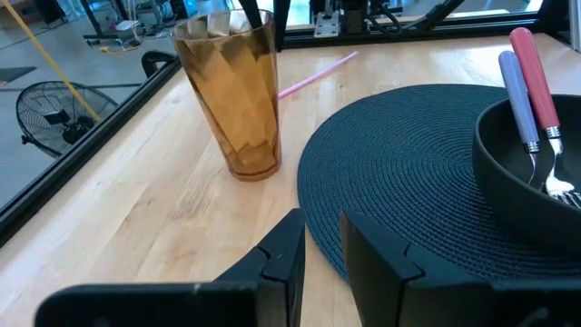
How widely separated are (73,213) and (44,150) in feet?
5.635

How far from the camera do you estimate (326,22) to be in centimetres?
67.4

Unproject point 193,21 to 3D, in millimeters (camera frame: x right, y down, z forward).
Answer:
(-90, -131, 264)

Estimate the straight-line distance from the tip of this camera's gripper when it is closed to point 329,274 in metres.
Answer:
0.148

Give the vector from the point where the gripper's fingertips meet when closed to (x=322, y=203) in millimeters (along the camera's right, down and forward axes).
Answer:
(20, 17, 185)

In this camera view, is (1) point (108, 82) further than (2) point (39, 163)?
Yes

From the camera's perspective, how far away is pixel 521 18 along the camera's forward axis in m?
0.579

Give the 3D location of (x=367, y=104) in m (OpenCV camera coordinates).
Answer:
(0.107, -0.089, 0.423)

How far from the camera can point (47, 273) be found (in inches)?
10.52

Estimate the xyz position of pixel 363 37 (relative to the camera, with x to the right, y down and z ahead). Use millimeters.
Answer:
(146, -267, 607)

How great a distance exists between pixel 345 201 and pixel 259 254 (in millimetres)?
232

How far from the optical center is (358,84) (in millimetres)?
482

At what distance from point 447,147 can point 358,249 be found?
30.1 centimetres

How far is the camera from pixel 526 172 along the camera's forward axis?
0.259 meters

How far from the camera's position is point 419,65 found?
0.505 meters

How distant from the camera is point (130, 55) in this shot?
345.6 centimetres

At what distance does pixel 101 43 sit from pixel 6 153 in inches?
98.31

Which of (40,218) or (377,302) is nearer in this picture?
(377,302)

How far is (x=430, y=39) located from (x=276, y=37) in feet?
1.528

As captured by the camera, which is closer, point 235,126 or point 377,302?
point 377,302

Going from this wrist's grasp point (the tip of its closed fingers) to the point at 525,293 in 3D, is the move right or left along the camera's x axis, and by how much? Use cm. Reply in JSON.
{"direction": "right", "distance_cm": 1.8}

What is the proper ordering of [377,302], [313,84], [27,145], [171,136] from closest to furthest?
[377,302] → [171,136] → [313,84] → [27,145]

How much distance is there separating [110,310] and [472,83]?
52.2 cm

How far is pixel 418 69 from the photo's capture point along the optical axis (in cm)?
49.7

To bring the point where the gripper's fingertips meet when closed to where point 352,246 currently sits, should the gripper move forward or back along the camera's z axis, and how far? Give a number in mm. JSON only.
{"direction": "back", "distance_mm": 20}

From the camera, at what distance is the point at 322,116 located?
41.9 cm

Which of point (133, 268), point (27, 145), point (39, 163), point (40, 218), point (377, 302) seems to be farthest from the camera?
point (27, 145)
